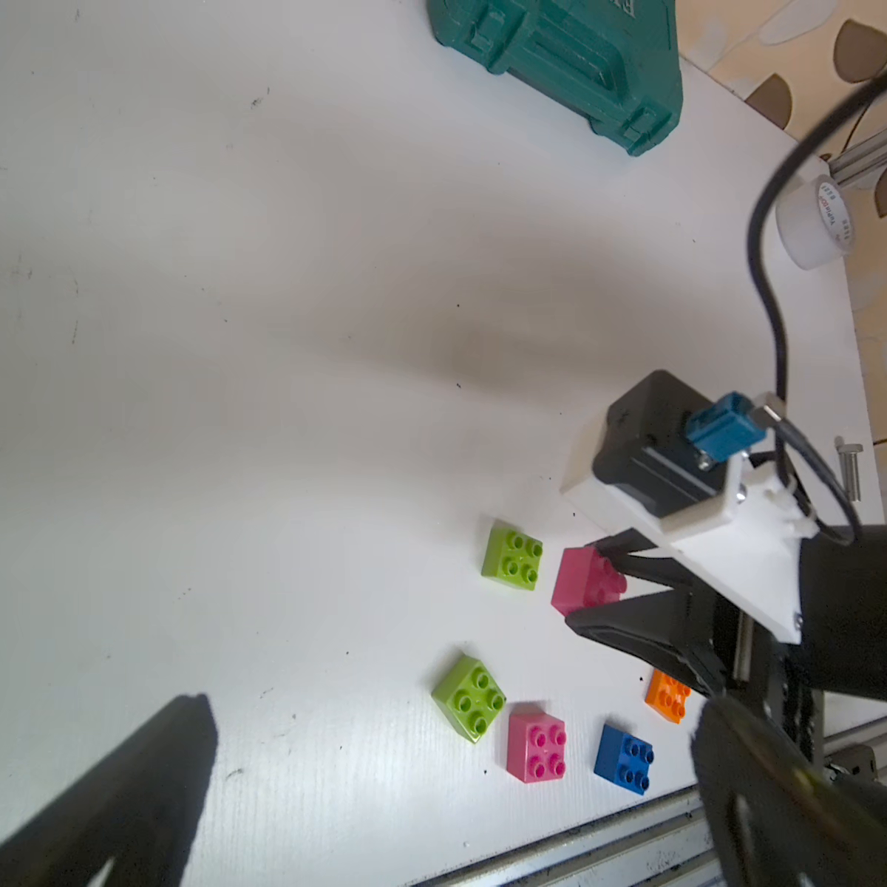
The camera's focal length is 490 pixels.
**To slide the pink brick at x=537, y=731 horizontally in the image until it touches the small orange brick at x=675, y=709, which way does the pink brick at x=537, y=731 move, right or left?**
right

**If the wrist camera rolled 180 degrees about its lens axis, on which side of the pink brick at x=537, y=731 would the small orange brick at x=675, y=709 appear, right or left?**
left

